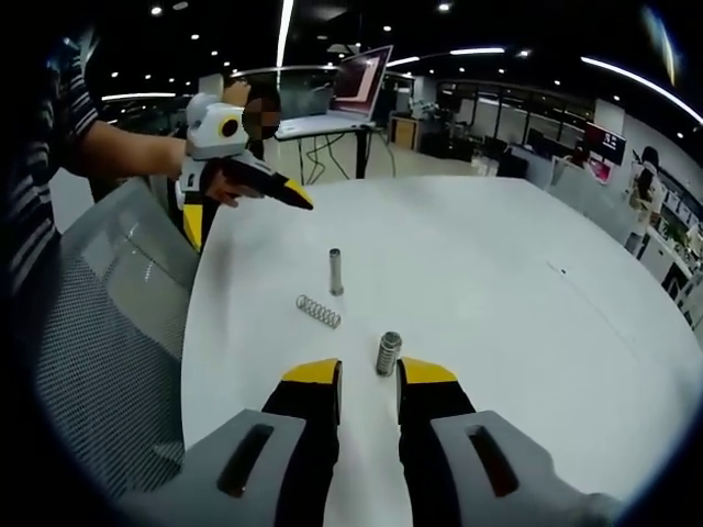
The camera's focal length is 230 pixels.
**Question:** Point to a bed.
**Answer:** There isn't a bed in this view.

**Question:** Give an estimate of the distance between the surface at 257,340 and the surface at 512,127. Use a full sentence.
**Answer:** The vector from the surface at 257,340 to the surface at 512,127 has a length of 577 cm.

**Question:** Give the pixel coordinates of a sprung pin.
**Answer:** 389,352

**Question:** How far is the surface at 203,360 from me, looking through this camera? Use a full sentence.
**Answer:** From the viewpoint of this photo, the surface at 203,360 is 18 cm away.

